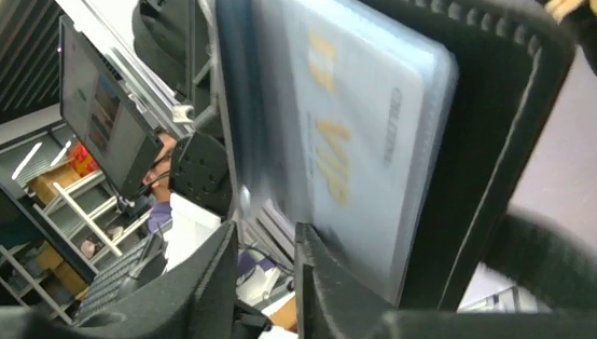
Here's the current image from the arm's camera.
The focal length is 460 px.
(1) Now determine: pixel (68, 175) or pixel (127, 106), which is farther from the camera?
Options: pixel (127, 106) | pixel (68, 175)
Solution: pixel (68, 175)
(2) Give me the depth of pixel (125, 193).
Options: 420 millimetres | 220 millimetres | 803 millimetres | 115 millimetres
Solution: 803 millimetres
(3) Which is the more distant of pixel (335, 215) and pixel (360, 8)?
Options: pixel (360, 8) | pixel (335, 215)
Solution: pixel (335, 215)
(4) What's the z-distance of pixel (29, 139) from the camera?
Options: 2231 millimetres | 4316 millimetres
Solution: 4316 millimetres
